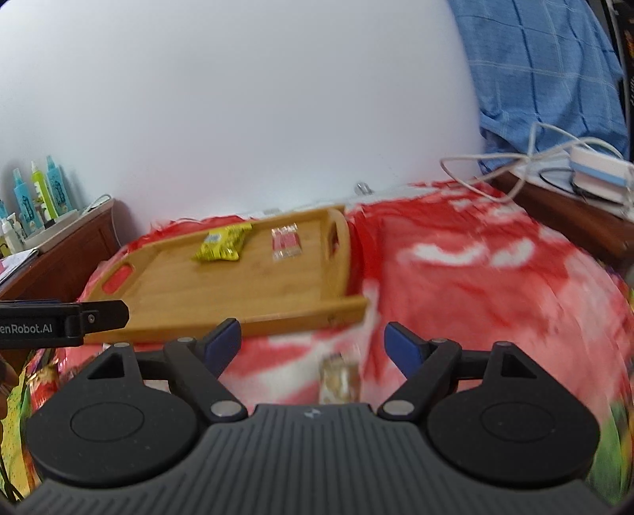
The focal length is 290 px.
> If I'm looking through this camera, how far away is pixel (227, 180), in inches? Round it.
26 in.
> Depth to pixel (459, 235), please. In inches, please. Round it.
14 in.
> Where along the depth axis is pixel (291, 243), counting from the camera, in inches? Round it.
15 in.
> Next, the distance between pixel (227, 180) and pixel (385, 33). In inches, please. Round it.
20 in.
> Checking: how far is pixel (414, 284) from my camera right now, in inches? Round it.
11 in.
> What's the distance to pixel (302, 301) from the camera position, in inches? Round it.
11 in.
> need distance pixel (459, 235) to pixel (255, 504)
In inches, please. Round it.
15 in.
